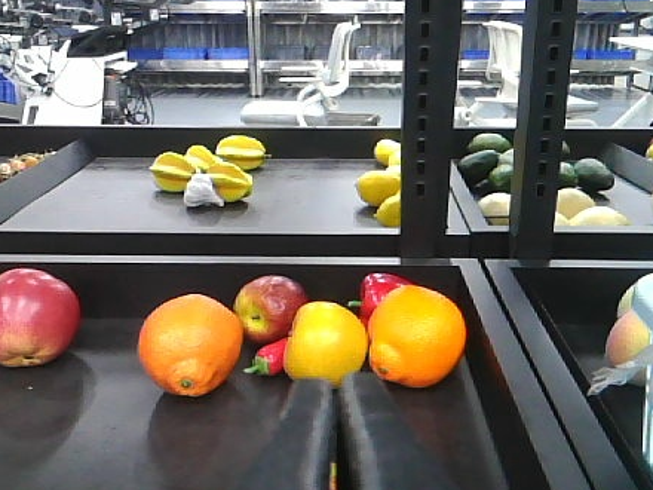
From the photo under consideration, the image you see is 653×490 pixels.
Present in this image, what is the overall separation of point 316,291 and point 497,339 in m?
0.249

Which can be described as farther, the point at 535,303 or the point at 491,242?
the point at 491,242

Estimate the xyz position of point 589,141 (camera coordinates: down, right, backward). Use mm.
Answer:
(-222, 567, -1579)

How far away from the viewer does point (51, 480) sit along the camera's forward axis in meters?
0.572

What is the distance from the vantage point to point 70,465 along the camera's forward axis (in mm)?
589

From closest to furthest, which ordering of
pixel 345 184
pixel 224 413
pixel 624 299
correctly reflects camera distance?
1. pixel 224 413
2. pixel 624 299
3. pixel 345 184

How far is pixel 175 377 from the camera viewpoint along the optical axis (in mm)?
651

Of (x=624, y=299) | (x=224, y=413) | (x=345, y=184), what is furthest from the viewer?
(x=345, y=184)

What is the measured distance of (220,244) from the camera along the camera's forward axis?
0.931 m

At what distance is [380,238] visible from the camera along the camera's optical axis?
918mm

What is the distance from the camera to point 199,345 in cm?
65.4

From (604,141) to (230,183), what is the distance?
2.734 feet

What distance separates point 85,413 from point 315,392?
60.2cm

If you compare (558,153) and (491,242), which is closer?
(558,153)

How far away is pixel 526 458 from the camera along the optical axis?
1.679 feet

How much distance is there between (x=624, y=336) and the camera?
68.4 centimetres

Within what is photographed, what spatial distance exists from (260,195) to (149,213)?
0.679 ft

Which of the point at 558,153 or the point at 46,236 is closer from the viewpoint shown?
the point at 558,153

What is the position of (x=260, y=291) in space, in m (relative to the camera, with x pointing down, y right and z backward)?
(0.048, -0.068, -0.752)

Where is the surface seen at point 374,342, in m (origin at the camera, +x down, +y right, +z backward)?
(0.091, 0.045, -0.680)

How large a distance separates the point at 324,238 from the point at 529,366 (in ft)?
1.249

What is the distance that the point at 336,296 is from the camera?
2.734 feet

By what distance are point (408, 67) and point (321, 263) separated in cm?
23.5
